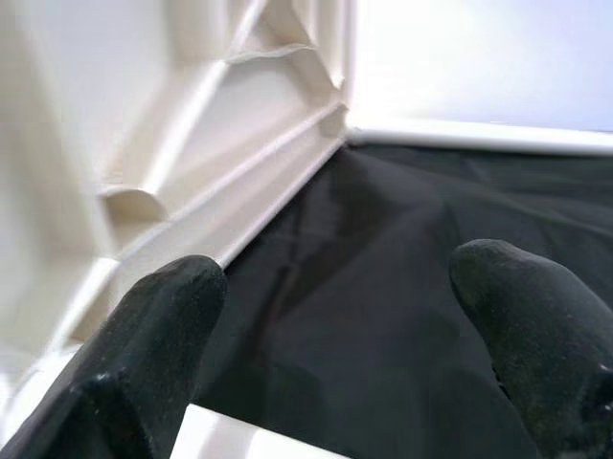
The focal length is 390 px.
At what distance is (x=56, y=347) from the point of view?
13.0 centimetres

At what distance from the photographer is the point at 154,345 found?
0.214ft

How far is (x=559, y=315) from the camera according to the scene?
6.3cm

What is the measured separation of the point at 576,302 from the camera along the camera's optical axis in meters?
0.064

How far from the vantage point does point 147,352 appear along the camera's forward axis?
2.48 inches

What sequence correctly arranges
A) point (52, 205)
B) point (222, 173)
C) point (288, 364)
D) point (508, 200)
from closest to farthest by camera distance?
point (52, 205) < point (288, 364) < point (222, 173) < point (508, 200)

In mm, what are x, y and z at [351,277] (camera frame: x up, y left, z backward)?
(-32, -27, -234)

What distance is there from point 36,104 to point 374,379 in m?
0.163

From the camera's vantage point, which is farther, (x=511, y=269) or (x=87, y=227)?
(x=87, y=227)

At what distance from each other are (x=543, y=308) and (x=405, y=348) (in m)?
0.121

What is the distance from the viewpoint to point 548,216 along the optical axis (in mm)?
301

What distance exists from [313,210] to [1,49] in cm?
23.8

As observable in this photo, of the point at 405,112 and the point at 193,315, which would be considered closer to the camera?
the point at 193,315

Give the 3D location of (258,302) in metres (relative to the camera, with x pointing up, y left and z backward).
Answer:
(-0.044, 0.028, -0.215)

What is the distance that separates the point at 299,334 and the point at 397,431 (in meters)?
0.065

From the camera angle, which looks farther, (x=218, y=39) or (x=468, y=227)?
(x=468, y=227)

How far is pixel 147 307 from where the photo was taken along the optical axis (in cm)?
7.0

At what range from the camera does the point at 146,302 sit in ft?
0.235

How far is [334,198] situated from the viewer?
0.352 metres

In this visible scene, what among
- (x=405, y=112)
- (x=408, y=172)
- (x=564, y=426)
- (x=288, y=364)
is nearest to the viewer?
(x=564, y=426)

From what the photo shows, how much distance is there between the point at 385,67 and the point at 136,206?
439 millimetres

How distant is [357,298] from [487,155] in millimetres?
328

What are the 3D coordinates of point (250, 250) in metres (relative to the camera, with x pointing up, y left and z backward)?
(-0.018, 0.040, -0.270)
